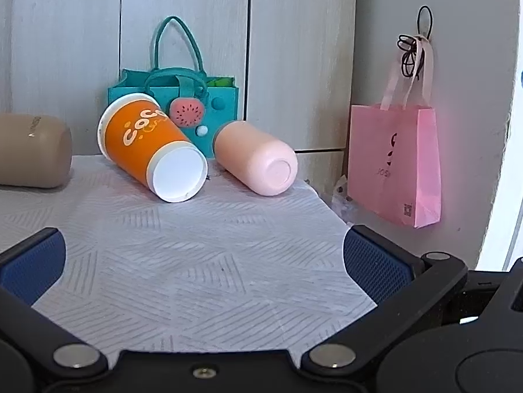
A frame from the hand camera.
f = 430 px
**Question:** Sliding the orange cup at (138, 135) straight sideways out of the frame, which way is the shorter trip, left or right?
**Answer:** left

**Question:** To approach the pink cup at (250, 153) from the side away from the brown cup at (5, 148), do I come in from the left or right, in the camera view?
**Answer:** right

**Question:** Loading items starting from the right side of the image, is the pink cup at (250, 153) loaded after or before the brown cup at (5, 148)?
**Answer:** before

